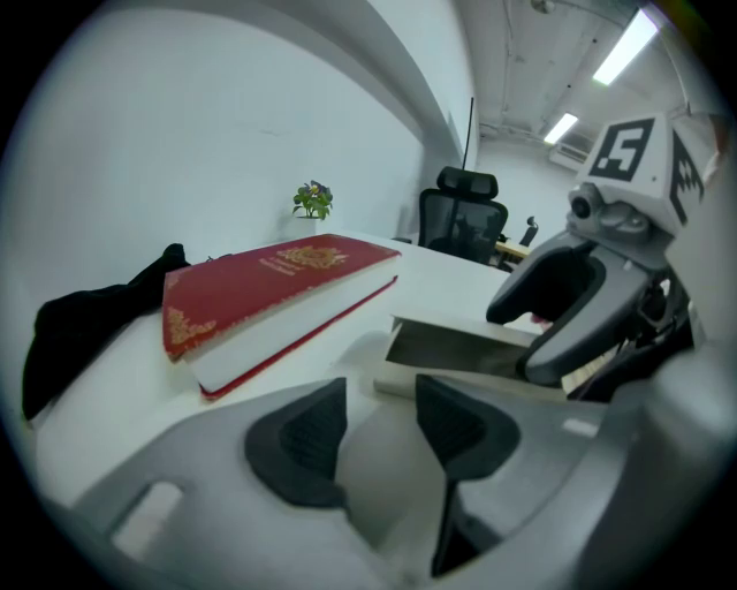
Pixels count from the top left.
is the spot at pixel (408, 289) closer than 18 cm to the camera Nope.
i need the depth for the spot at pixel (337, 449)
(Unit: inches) Roughly 3 in.
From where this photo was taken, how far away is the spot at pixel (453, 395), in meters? Roughly 0.08 m.
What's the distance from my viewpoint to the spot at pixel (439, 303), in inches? Roughly 9 in.
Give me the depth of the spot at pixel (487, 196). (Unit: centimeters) Roughly 77 cm.
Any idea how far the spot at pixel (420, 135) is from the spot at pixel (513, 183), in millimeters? Roughly 3510 mm.
